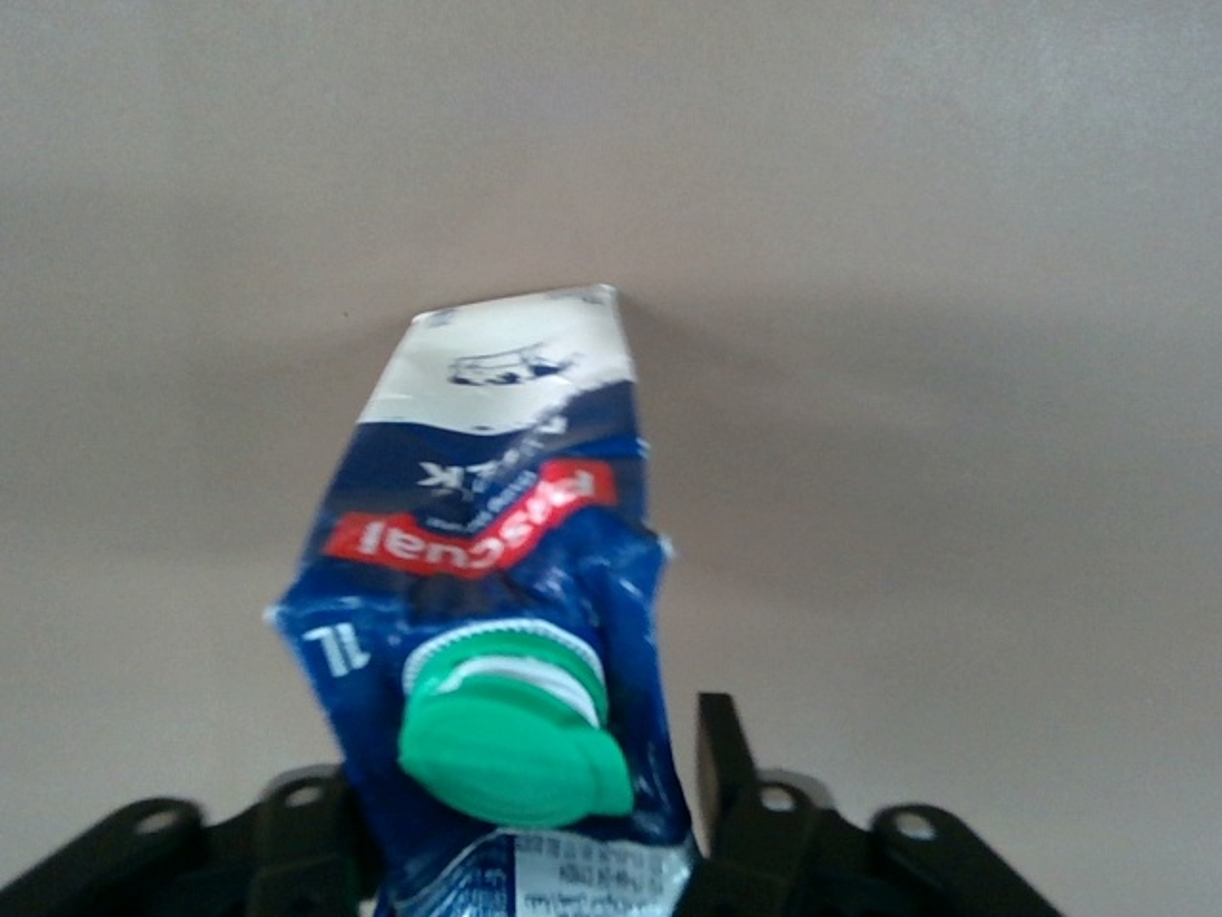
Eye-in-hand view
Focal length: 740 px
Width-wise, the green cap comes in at 3cm.
